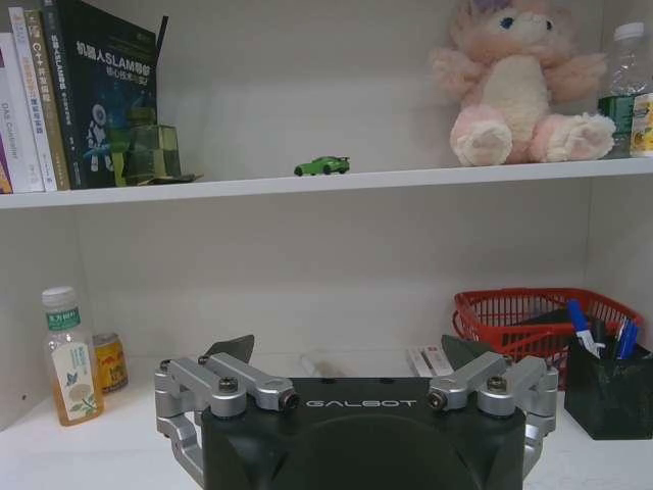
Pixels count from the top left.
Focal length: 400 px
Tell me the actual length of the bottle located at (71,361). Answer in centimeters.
20.6 centimeters.

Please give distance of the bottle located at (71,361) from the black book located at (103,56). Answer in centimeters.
45.4 centimeters.

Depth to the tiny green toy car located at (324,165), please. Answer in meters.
0.536 meters.

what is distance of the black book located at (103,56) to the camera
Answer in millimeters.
595 millimeters.

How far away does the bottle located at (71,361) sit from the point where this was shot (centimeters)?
58.2 centimeters.

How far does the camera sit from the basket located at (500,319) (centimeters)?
74.8 centimeters.

